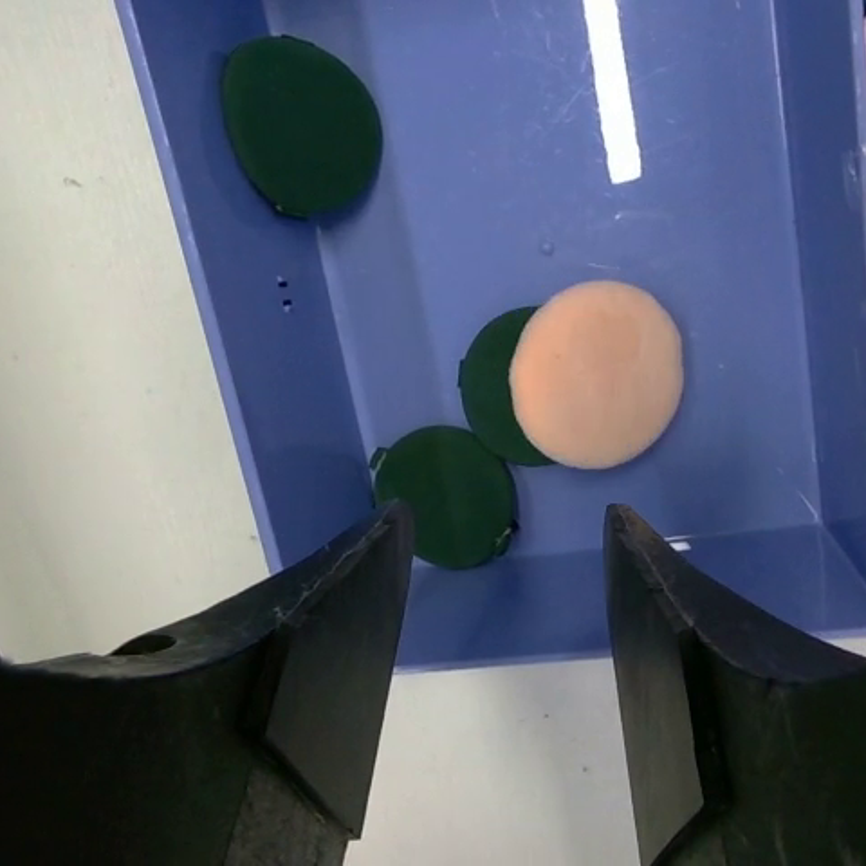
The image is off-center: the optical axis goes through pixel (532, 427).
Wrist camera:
Input: Determine where the dark green disc lies with respect to the gripper's fingertips, reporting x, y, z in meters with camera axes x right, y down, z forward.
Output: (-0.010, -0.035, 0.092)
Input: What is the camera-relative position of the peach round puff, in meters, with the axes x right, y down, z forward?
Output: (0.021, -0.016, 0.221)
